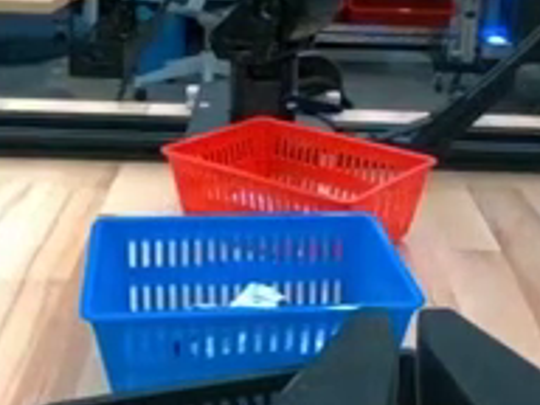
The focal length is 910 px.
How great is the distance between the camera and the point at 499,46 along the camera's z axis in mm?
4734

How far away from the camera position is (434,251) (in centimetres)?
61.0

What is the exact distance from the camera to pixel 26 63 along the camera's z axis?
2996 mm

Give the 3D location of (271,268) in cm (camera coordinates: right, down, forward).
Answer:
(0.2, 3.6, 50.0)

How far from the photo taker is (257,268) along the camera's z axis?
0.499 metres

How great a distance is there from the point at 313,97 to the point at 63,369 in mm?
419

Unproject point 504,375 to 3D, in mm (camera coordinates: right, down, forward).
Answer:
(22, 16, 84)

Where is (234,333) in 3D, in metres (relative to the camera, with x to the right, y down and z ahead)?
(-0.015, 0.058, 0.407)

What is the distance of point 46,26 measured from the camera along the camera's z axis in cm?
249.9

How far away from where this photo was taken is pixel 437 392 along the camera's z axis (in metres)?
0.092

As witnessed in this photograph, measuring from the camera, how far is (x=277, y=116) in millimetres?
747

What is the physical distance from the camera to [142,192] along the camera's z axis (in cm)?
70.7

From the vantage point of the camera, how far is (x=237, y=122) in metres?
0.745
